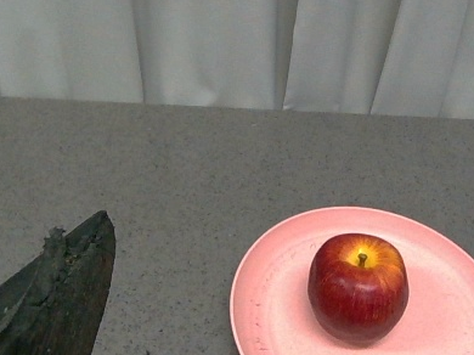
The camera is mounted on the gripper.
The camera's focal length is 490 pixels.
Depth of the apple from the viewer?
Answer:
Approximately 34.8 cm
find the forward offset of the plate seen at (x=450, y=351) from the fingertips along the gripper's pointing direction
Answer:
Approximately 16.7 cm
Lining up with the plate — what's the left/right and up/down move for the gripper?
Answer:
Right 13.6 cm and down 27.1 cm
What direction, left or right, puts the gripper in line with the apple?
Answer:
Right
